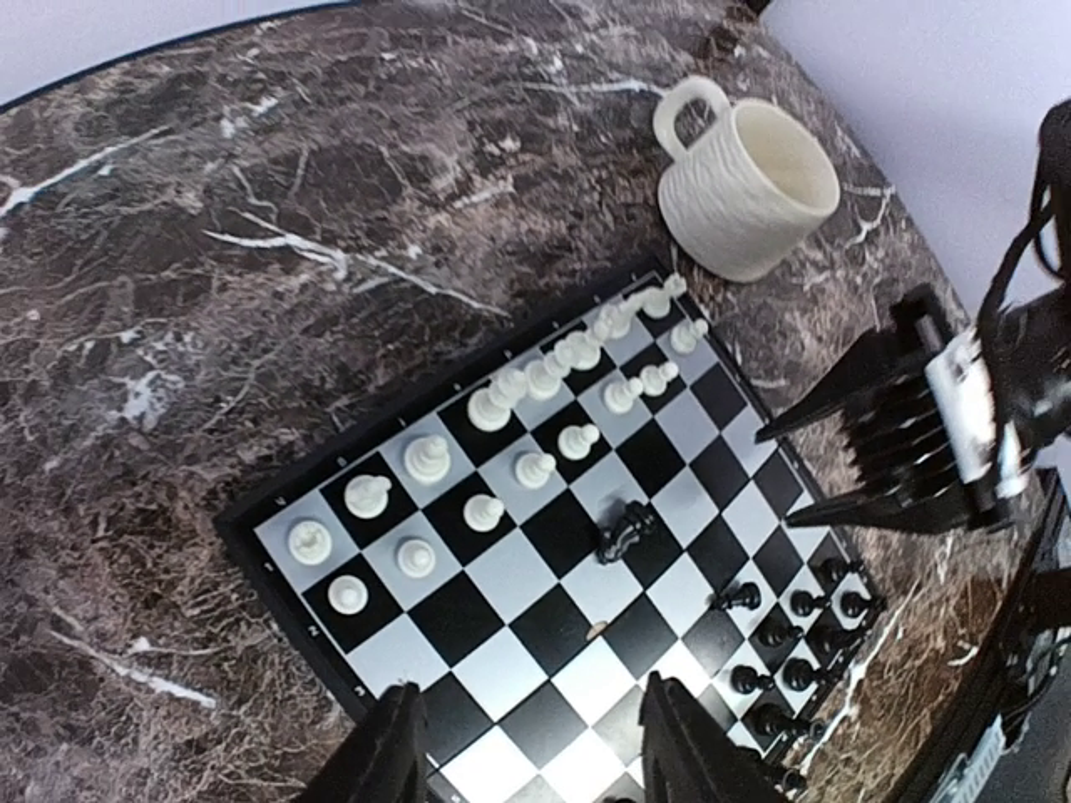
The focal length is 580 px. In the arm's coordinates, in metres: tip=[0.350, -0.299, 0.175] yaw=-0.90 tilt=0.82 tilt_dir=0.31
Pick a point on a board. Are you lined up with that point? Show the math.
Board: pixel (532, 703)
Spot straight below the gripper: (410, 643)
Gap right in the image ≈ 0.055 m
Gap up in the image ≈ -0.029 m
Image right, in the arm's axes = (cos(yaw), sin(yaw)) = (cos(-0.90), sin(-0.90)) = (0.622, -0.783)
Image up, in the arm's axes = (-sin(yaw), cos(yaw)) = (0.783, 0.622)
Move = gap right * image right + gap up * image up = 0.055 * (0.622, -0.783) + (-0.029) * (0.783, 0.622) = (0.012, -0.061) m
Goal = tip + move = (0.350, -0.299) + (0.012, -0.061) = (0.362, -0.360) m
Length of the move = sqrt(0.012^2 + (-0.061)^2) = 0.062 m
Lined up (within 0.02 m)? 0.062 >= 0.02, so no
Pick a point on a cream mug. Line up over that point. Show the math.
Cream mug: pixel (742, 193)
Spot straight below the gripper: (410, 643)
Gap right in the image ≈ 0.169 m
Gap up in the image ≈ 0.234 m
Image right, in the arm's axes = (cos(yaw), sin(yaw)) = (cos(-0.90), sin(-0.90)) = (0.622, -0.783)
Image up, in the arm's axes = (-sin(yaw), cos(yaw)) = (0.783, 0.622)
Move = gap right * image right + gap up * image up = 0.169 * (0.622, -0.783) + 0.234 * (0.783, 0.622) = (0.288, 0.013) m
Goal = tip + move = (0.350, -0.299) + (0.288, 0.013) = (0.638, -0.286) m
Length of the move = sqrt(0.288^2 + 0.013^2) = 0.288 m
Lined up before the move (within 0.02 m)? 0.288 >= 0.02, so no
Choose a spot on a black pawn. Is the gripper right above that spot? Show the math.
Black pawn: pixel (745, 681)
Spot straight below the gripper: (410, 643)
Gap right in the image ≈ 0.170 m
Gap up in the image ≈ -0.032 m
Image right, in the arm's axes = (cos(yaw), sin(yaw)) = (cos(-0.90), sin(-0.90)) = (0.622, -0.783)
Image up, in the arm's axes = (-sin(yaw), cos(yaw)) = (0.783, 0.622)
Move = gap right * image right + gap up * image up = 0.170 * (0.622, -0.783) + (-0.032) * (0.783, 0.622) = (0.081, -0.153) m
Goal = tip + move = (0.350, -0.299) + (0.081, -0.153) = (0.431, -0.452) m
Length of the move = sqrt(0.081^2 + (-0.153)^2) = 0.173 m
Lined up (within 0.02 m)? 0.173 >= 0.02, so no
